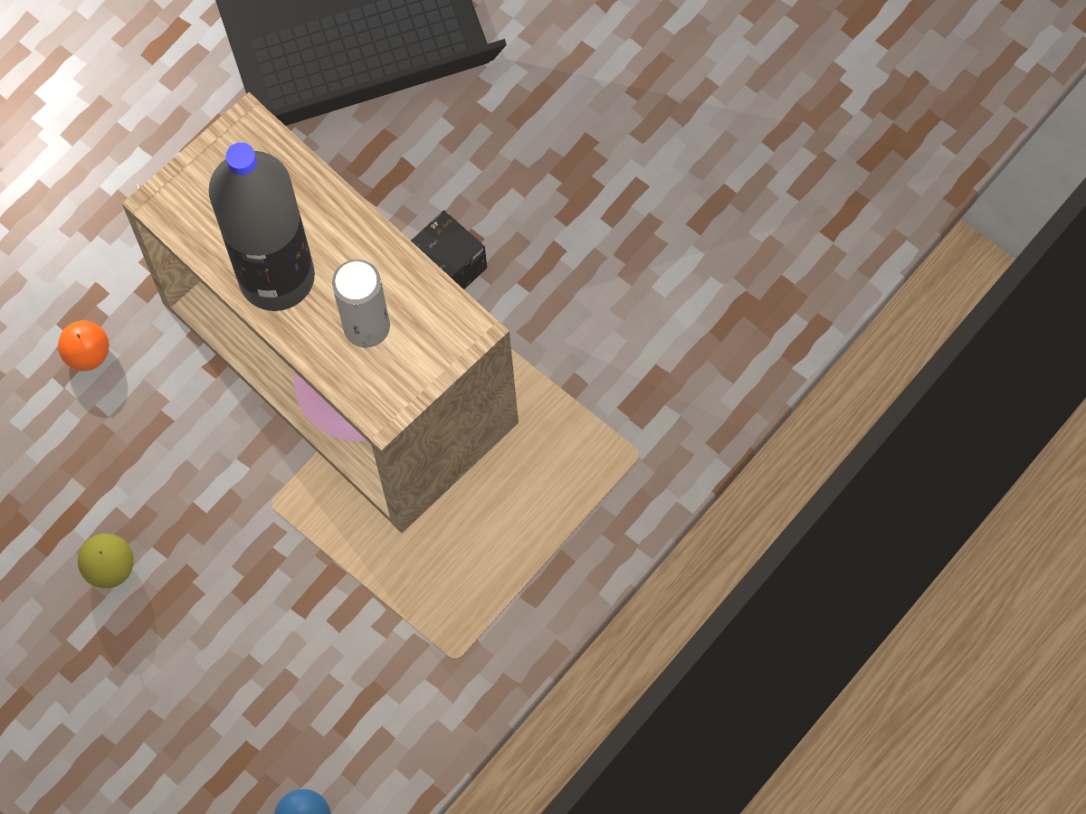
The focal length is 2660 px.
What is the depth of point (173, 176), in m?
3.08
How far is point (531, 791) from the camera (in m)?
4.05
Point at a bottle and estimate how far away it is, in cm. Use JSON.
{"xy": [261, 228], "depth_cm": 280.8}
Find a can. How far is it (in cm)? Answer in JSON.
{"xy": [361, 303], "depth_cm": 287.3}
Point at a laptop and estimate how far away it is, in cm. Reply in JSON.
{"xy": [348, 49], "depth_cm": 345.7}
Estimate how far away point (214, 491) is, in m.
3.26
